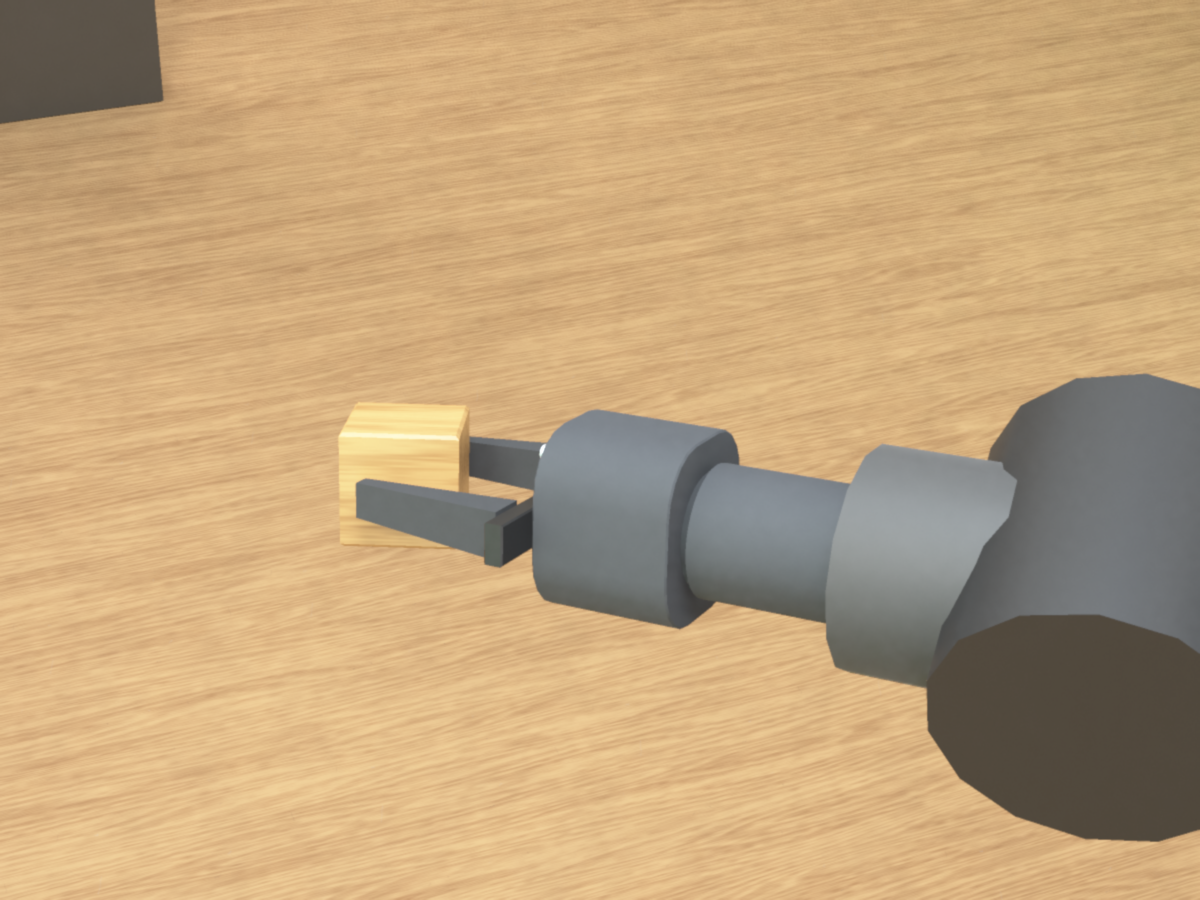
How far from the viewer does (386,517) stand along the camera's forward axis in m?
0.59

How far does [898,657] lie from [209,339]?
170.2 centimetres

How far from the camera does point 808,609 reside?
1.796 ft

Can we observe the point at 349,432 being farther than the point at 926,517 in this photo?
Yes

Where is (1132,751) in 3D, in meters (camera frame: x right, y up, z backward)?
(0.133, -0.075, -0.492)

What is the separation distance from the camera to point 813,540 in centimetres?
54.0

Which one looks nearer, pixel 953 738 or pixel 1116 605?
pixel 1116 605

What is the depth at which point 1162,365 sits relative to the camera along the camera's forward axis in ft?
7.35

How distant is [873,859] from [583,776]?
266 millimetres

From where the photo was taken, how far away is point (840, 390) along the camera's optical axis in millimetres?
2166

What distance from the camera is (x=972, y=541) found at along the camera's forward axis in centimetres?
51.1

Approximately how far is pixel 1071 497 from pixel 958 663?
0.170ft

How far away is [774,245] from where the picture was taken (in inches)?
92.08

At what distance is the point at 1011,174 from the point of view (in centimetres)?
248.0

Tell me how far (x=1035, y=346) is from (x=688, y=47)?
68.0cm

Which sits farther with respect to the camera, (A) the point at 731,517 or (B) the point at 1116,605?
(A) the point at 731,517

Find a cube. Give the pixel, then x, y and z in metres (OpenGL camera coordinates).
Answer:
(400, 458), at (-0.060, -0.003, -0.597)

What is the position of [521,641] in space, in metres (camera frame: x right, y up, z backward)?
(-0.075, -0.182, -1.875)
